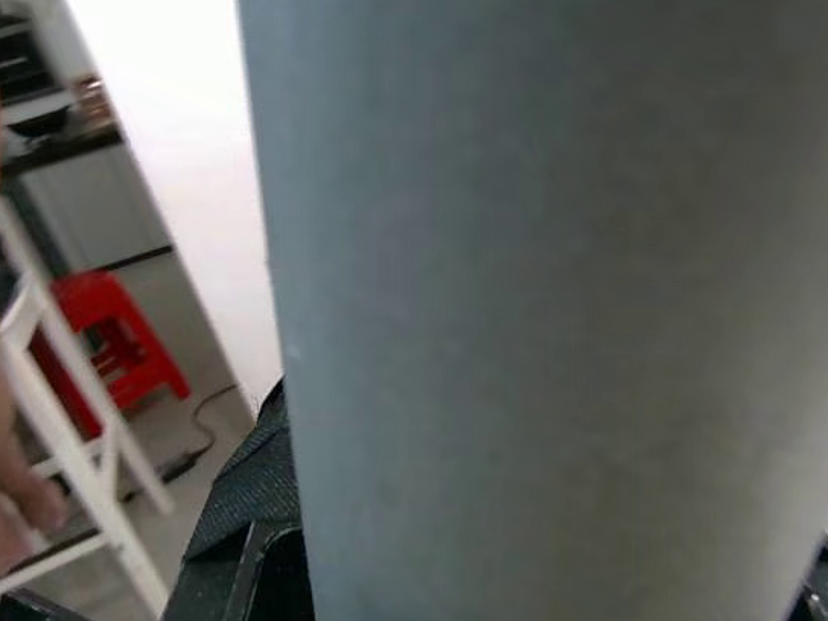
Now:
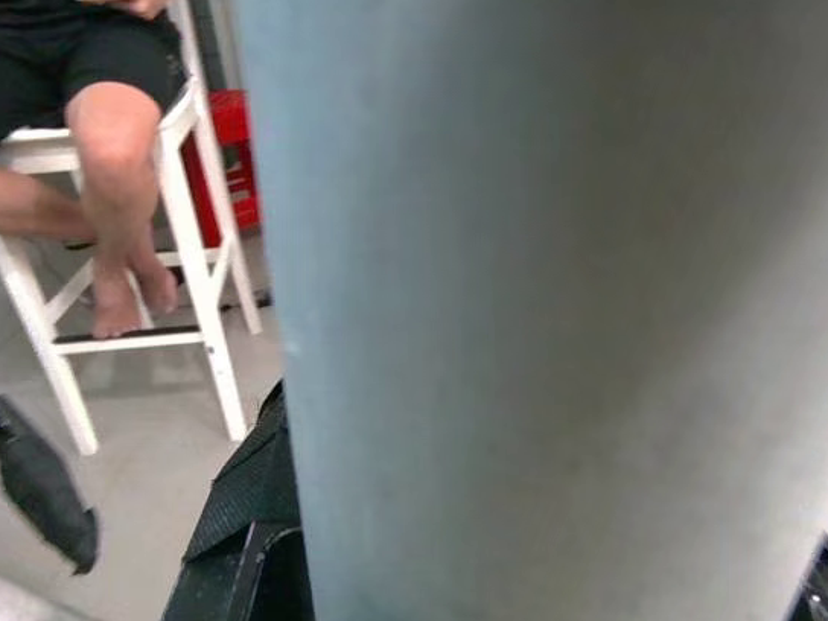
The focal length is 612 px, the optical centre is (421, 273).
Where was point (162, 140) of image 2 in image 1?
[3, 346]
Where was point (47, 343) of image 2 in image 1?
out of view
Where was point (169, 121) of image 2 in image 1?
[7, 324]
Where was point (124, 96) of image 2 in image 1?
out of view
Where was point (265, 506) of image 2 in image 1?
on the gripper
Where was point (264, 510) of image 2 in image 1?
on the gripper
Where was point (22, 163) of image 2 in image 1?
out of view
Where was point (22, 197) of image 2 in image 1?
out of view
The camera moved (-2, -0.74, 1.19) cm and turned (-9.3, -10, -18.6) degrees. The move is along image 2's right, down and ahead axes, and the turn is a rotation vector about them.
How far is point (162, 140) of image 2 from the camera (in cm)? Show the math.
Match in image 1: (3, 346)
Lens distortion: small
With the camera's turn undone = (3, 346) rotated by (9.3, 10, 18.6) degrees = (154, 136)
Parallax in x = 154 - 162 = -8 px, too small to triangulate
Estimated depth ≈ 95.1 cm
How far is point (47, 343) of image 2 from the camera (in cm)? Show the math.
Match in image 1: out of view, so can't triangulate
Estimated depth ≈ 112.6 cm
